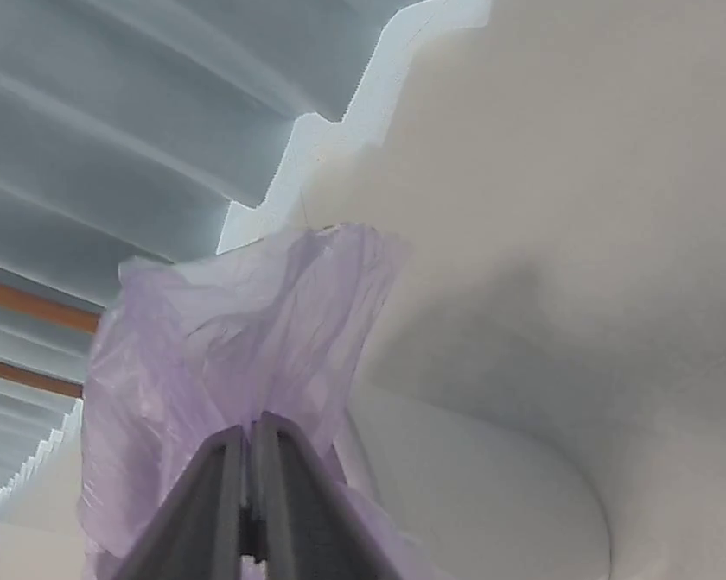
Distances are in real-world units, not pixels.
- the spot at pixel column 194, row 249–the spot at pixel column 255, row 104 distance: 11 inches
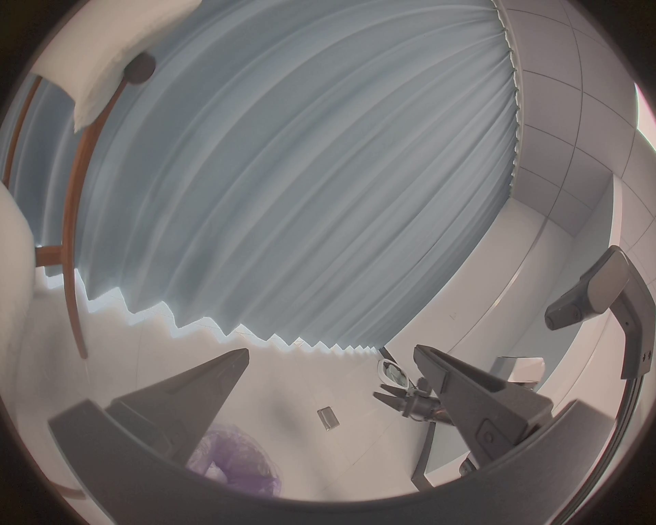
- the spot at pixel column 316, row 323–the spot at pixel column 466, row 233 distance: 61 inches
